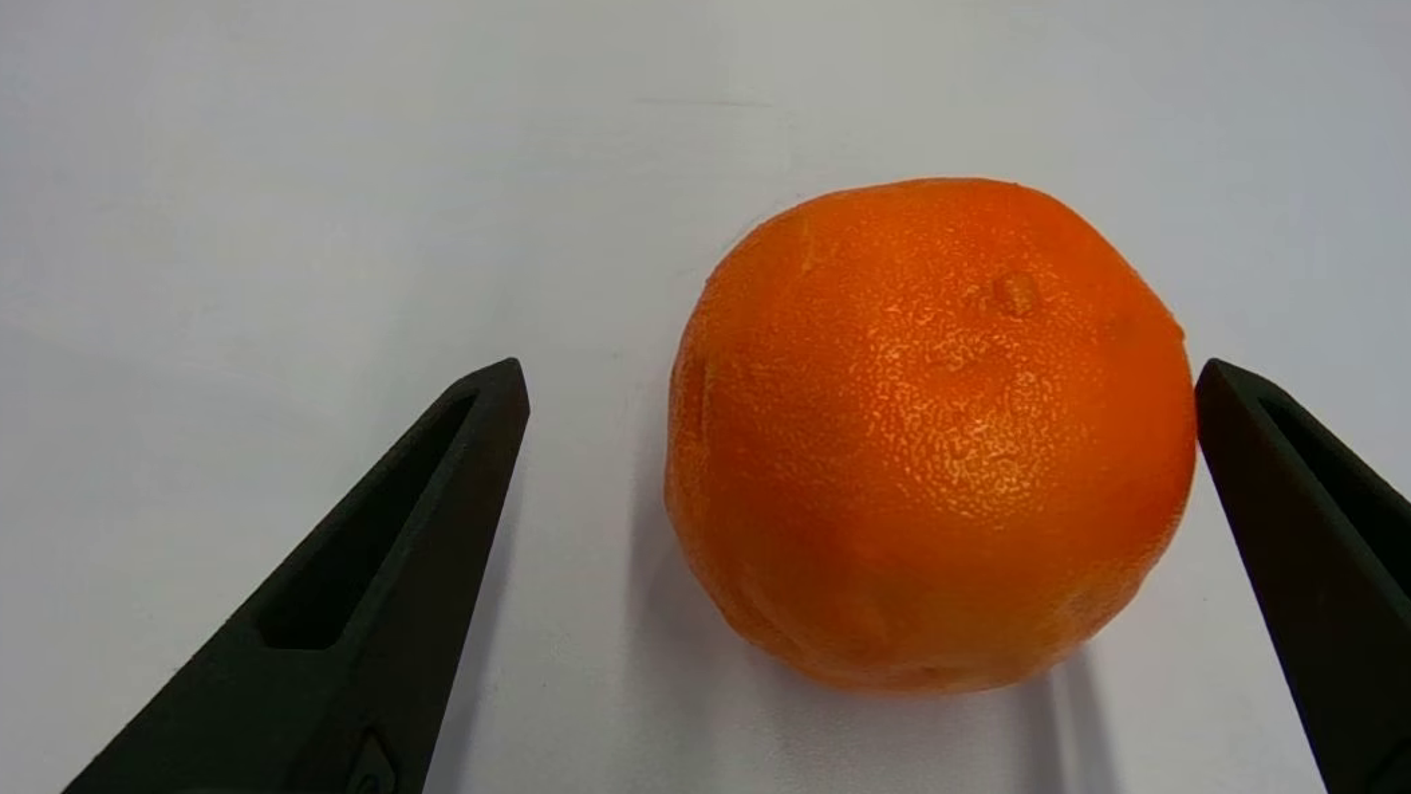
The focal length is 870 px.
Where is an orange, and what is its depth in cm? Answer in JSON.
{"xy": [931, 423], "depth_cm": 9.9}
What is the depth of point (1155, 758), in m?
0.150
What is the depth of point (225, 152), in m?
0.201
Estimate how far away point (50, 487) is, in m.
0.154
